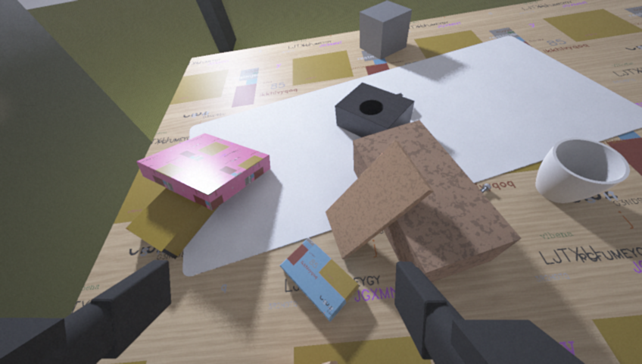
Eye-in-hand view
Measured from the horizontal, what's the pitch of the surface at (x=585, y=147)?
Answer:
Approximately 87°.
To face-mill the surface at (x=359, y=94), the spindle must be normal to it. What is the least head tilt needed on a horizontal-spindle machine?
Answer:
Approximately 90°.
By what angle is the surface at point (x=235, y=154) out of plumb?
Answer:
Approximately 69°.
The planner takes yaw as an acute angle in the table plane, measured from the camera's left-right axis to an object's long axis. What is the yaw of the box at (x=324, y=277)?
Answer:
Approximately 45°.
